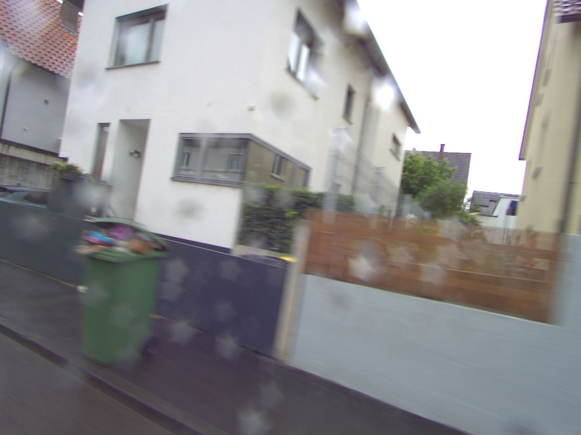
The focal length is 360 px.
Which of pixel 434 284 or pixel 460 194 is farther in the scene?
pixel 460 194

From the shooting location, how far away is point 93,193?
221 inches

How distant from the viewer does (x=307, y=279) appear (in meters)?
3.72

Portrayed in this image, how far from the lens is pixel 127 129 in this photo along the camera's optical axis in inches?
350

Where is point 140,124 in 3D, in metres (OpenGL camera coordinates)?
(-3.72, 2.24, -8.76)

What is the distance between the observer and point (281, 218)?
20.8 feet

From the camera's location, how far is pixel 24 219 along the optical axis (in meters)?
6.53

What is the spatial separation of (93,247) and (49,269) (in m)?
3.66

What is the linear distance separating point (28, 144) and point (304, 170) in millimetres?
11547

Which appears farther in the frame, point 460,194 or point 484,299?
point 460,194

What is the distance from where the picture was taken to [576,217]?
662 cm

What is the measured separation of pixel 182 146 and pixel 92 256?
496 centimetres

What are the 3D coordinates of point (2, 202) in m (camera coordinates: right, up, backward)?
(-6.05, 0.30, -7.21)

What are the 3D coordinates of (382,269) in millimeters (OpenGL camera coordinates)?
(851, -470, -3366)

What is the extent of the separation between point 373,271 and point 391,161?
11.2m

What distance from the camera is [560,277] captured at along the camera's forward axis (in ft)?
9.17

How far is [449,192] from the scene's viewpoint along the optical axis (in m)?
16.0

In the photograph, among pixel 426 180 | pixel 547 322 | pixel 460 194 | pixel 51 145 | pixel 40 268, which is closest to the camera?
pixel 547 322

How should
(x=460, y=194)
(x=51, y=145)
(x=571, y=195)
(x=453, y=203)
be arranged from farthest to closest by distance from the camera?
(x=453, y=203) > (x=460, y=194) > (x=51, y=145) > (x=571, y=195)

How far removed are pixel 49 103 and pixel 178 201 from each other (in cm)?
1057

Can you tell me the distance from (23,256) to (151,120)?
3798mm

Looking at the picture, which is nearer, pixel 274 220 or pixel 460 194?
pixel 274 220

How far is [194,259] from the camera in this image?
4497mm
